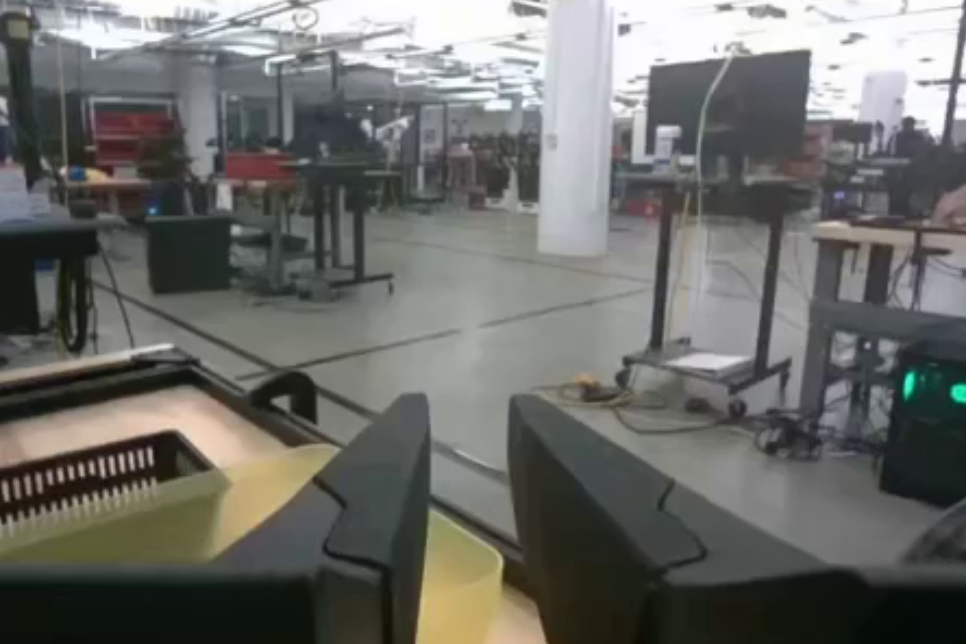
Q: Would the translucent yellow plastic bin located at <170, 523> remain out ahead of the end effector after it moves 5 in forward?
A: yep
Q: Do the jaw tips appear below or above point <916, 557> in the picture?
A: above
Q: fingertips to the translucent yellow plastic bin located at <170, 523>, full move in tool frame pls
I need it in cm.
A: left 15.4 / down 22.6 / forward 26.1
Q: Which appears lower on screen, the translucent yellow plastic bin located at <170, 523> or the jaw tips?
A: the translucent yellow plastic bin located at <170, 523>
